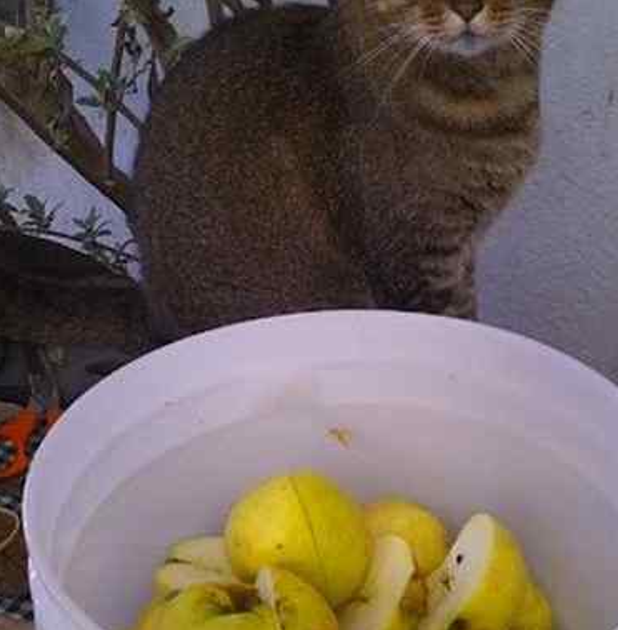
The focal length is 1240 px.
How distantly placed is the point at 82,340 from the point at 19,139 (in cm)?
59

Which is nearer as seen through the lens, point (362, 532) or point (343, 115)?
point (362, 532)

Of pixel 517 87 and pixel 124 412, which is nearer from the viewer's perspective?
pixel 124 412

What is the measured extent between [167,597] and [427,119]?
49cm

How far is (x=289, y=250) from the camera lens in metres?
1.02

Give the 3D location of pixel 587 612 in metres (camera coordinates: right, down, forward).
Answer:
(0.14, 0.15, 0.62)

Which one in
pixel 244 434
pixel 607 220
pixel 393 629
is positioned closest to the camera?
pixel 393 629

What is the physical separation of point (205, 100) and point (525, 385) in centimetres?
47

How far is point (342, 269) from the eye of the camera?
3.34 ft

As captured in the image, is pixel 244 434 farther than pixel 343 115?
No

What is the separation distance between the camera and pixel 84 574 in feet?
1.98

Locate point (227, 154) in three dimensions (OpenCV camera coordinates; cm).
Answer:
(-7, -13, 101)

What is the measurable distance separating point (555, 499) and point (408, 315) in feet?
0.41

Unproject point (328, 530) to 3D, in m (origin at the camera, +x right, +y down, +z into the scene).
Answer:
(0.01, 0.10, 0.58)

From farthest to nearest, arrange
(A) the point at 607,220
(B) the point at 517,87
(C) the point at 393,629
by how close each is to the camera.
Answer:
(A) the point at 607,220, (B) the point at 517,87, (C) the point at 393,629

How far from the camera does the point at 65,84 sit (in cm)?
113

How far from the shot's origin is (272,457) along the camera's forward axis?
0.70m

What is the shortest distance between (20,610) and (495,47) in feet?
1.72

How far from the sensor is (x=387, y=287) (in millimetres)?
981

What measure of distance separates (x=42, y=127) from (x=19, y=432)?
0.34m

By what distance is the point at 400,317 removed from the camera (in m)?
0.66

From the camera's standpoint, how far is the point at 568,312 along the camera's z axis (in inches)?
49.8

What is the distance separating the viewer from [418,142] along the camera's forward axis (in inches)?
37.4
